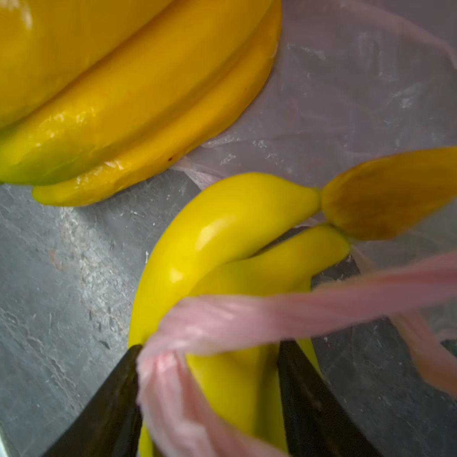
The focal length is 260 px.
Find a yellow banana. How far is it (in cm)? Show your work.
Position in the image: (154, 153)
Opposite edges: (68, 205), (277, 43)
Apparent span = sqrt((277 - 68)^2 + (205 - 43)^2) = 264 px
Physical span ≈ 14.0 cm
Distance = focal length * physical span / apparent span = 260 * 14.0 / 264 = 13.8 cm
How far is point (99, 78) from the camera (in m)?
0.095
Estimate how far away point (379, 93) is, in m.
0.170
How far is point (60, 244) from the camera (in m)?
0.160
